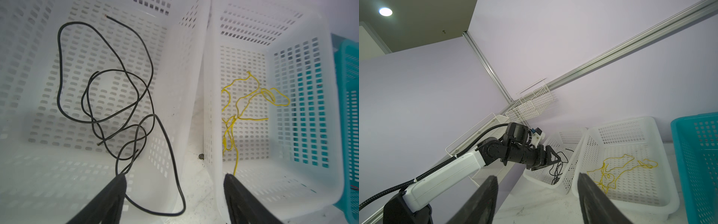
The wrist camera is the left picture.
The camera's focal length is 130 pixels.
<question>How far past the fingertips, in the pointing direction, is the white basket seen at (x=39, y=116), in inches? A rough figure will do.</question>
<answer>The white basket seen at (x=39, y=116) is 4 in ahead.</answer>
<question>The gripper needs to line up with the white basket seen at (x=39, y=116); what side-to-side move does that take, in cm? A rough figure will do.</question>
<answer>21 cm left, approximately.</answer>
